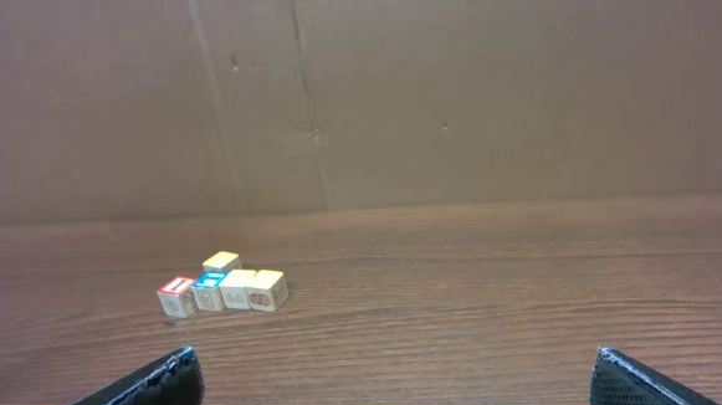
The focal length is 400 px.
how much do we shift the wrist sideways to center the fingers on the whitish block at 175,293
(in inches) No need to be exact.
left by 9
Question for the scene: gripper goes 20 in ahead in its facing direction — is the whitish block at 175,293 still beyond it?
nope
